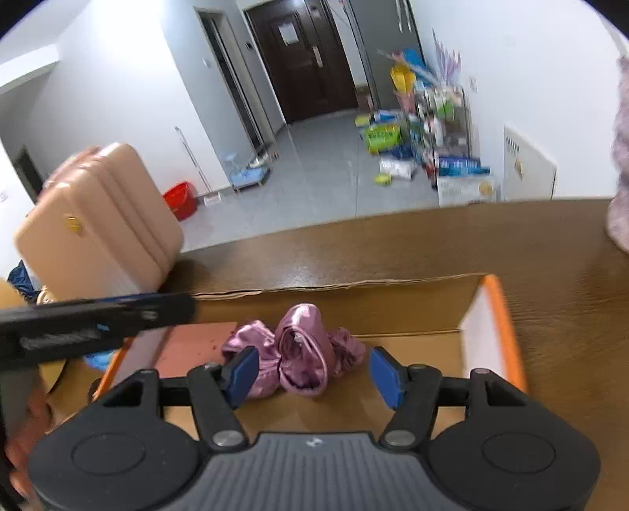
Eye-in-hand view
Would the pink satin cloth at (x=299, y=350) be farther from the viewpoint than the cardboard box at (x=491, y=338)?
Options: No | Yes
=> Yes
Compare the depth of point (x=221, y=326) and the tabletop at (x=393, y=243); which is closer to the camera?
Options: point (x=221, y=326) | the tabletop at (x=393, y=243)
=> point (x=221, y=326)
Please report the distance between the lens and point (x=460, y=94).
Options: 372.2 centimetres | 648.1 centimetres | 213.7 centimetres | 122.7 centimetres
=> 122.7 centimetres
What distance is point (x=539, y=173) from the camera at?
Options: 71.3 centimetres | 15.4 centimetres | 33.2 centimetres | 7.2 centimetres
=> 71.3 centimetres
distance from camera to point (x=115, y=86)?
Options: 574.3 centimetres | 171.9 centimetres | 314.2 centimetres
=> 171.9 centimetres
